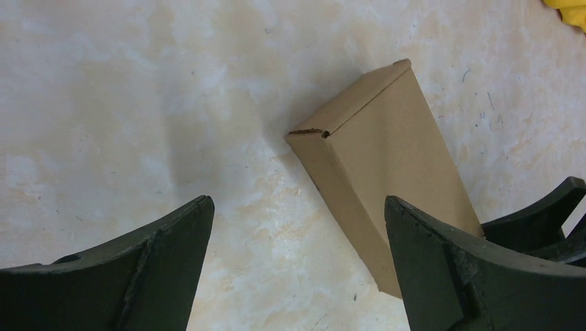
Input: How much does the wrist need to advance for the fingertips to be even with the cardboard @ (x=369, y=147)? Report lengths in cm.
Output: 5.6
Input: You're trying to reach the cardboard. Move left or right?
Output: right
